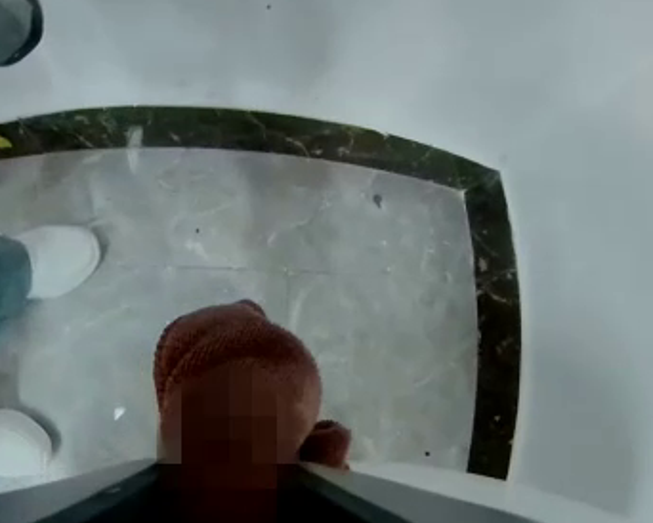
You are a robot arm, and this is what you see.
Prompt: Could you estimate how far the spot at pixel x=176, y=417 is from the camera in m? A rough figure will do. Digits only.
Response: 0.08

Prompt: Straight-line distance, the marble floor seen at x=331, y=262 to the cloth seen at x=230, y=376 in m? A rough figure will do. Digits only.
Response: 0.38

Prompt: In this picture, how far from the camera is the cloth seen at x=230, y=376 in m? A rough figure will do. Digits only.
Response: 0.09

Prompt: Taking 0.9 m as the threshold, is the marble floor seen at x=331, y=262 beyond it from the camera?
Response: No

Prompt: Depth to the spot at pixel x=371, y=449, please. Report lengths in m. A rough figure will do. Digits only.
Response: 0.43

